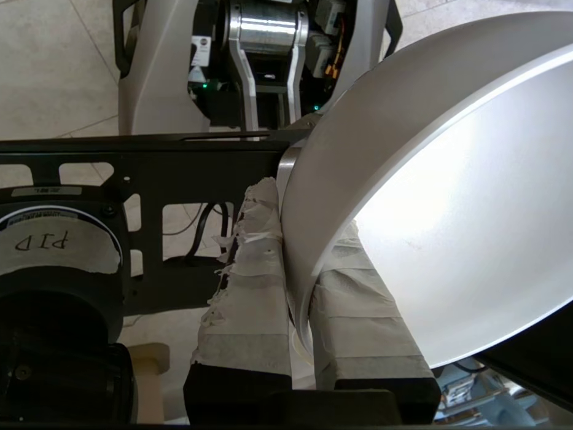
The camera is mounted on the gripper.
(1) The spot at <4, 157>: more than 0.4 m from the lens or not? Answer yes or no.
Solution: no
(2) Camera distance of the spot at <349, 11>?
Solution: around 0.80 m
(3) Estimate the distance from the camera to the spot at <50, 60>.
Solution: around 0.87 m
